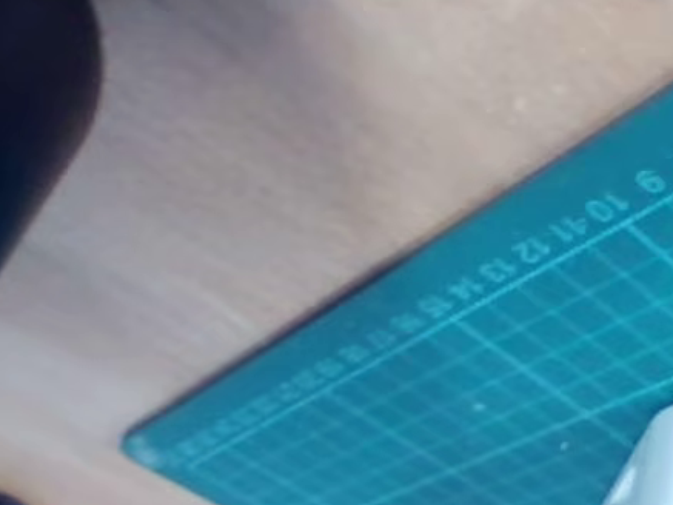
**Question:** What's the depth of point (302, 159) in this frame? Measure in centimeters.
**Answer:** 34 centimeters

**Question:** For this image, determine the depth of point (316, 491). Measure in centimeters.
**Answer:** 48 centimeters

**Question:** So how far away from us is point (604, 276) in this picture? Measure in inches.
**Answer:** 13 inches

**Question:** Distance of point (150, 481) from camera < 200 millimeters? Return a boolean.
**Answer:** False

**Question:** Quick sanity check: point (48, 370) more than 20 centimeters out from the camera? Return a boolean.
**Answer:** True

